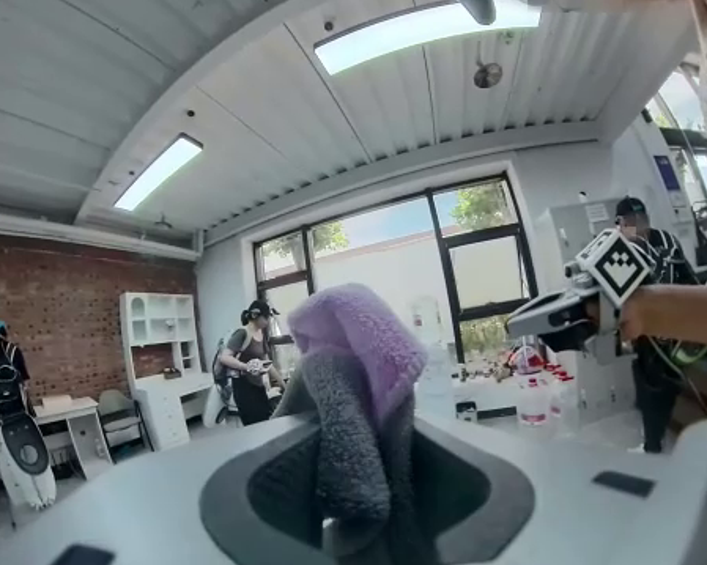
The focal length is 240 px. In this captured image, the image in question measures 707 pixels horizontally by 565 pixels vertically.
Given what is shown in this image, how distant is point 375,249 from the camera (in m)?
2.937

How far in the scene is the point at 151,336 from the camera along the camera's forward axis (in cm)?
251.3

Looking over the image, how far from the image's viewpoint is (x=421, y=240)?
2.750m

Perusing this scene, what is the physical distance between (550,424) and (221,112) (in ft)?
11.731

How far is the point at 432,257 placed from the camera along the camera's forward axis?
2693 millimetres

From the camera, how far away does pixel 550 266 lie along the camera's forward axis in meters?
1.803

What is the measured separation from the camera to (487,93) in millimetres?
1595

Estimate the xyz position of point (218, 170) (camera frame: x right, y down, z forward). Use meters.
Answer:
(-1.405, -1.168, 2.164)

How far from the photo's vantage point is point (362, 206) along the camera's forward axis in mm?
2968

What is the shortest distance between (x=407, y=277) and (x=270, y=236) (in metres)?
2.097

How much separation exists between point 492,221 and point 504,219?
15.2 centimetres

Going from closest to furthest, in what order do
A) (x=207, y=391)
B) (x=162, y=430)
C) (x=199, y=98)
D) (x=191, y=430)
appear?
(x=199, y=98), (x=162, y=430), (x=191, y=430), (x=207, y=391)

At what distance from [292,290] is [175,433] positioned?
2388 millimetres

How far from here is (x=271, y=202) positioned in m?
3.006

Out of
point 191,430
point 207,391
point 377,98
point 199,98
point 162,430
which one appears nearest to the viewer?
point 199,98

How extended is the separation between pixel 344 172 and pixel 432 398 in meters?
2.621

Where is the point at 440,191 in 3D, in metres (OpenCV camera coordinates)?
(1.037, -1.109, 2.670)

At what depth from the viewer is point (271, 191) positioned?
2802 millimetres

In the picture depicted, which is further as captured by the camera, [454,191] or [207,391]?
[207,391]

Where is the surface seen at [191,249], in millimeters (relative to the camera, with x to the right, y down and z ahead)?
(-2707, -568, 3530)

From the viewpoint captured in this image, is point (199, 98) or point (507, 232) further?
point (507, 232)

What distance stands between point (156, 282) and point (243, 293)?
136.6 centimetres

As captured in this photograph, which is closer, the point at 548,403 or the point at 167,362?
the point at 548,403
